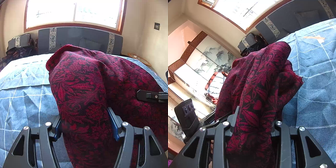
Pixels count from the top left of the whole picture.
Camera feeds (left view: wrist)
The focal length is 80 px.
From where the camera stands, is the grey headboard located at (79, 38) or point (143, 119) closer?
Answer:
Point (143, 119)
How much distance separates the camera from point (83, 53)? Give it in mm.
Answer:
182 millimetres
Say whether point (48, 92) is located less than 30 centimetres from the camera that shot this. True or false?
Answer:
True
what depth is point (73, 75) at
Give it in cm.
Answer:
11.2 centimetres
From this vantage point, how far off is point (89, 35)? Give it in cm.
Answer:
115.8 centimetres
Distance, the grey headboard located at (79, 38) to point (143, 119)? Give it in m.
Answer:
1.345 metres
